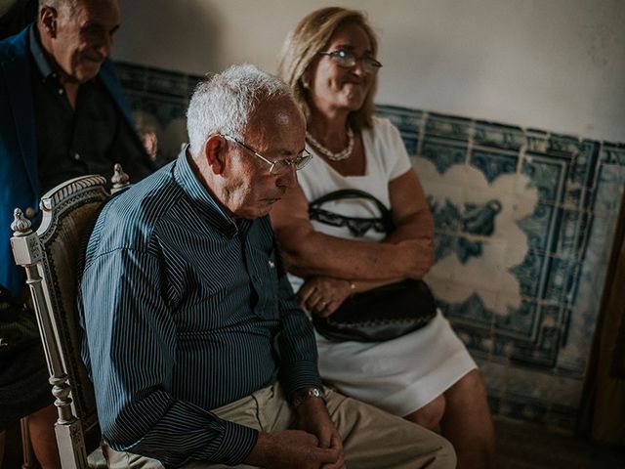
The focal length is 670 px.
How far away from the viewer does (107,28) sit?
208cm

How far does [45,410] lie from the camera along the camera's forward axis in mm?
1771

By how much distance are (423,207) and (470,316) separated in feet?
2.01

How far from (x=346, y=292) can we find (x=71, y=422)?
2.62 feet

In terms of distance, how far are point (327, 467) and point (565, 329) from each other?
4.32 feet

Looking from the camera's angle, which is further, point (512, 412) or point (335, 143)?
point (512, 412)

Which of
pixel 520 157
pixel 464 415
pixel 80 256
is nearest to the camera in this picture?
pixel 80 256

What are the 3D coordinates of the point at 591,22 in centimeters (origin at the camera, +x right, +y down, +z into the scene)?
(87, -66, 208)

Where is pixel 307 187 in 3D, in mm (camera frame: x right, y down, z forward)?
(-15, -135, 1893)

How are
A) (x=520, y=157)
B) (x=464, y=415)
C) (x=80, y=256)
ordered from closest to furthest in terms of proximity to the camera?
(x=80, y=256), (x=464, y=415), (x=520, y=157)

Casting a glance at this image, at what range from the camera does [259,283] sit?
1498 millimetres

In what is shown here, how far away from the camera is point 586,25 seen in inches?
82.2

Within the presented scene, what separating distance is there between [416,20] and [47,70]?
3.97ft

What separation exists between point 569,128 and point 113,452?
1.69 meters

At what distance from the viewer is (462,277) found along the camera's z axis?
2438 millimetres

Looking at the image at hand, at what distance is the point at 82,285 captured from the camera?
49.9 inches

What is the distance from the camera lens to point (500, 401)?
253 cm

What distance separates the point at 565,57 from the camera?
2131mm

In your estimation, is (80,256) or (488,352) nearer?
(80,256)

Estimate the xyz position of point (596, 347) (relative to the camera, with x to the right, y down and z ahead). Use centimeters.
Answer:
(99, 39, 233)

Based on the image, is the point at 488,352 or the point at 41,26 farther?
the point at 488,352

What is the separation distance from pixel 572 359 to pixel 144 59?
198 cm

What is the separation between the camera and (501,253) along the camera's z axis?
7.76ft
